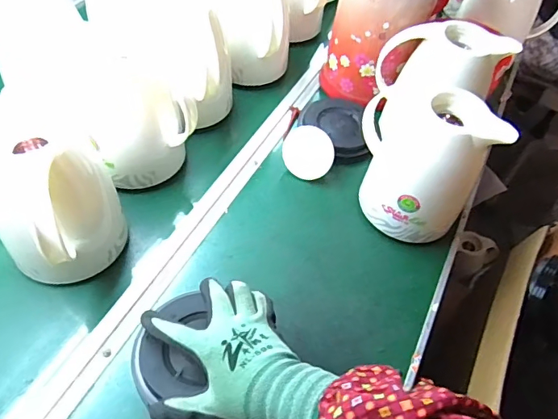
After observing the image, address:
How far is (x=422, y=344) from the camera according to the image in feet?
2.024

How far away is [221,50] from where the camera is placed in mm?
752

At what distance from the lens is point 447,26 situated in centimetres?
72.7

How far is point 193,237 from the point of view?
0.689 metres

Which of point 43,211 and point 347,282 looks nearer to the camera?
point 43,211

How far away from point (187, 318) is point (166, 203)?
0.946 feet

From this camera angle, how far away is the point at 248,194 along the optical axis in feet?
2.468

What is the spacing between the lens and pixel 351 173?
78.9 centimetres

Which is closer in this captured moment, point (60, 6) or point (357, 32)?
point (60, 6)

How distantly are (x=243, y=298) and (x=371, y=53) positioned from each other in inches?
21.37

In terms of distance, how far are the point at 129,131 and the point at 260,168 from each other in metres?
0.231

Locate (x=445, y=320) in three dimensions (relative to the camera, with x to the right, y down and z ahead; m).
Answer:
(0.389, 0.258, 1.061)

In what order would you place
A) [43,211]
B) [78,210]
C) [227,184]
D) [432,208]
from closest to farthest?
[43,211] → [78,210] → [432,208] → [227,184]

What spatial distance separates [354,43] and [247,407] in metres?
0.652

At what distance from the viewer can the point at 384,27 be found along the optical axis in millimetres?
771

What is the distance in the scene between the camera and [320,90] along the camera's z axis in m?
0.952

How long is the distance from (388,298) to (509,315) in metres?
0.239

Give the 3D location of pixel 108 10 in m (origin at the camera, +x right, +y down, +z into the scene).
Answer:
(-0.298, -0.347, 0.810)

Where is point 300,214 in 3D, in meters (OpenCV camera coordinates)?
(0.034, 0.008, 0.733)

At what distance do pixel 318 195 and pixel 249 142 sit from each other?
16.2 cm

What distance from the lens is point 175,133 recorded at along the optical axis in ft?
2.247

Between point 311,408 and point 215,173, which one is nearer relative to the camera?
point 311,408

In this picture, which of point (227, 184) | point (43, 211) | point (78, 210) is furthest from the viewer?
point (227, 184)
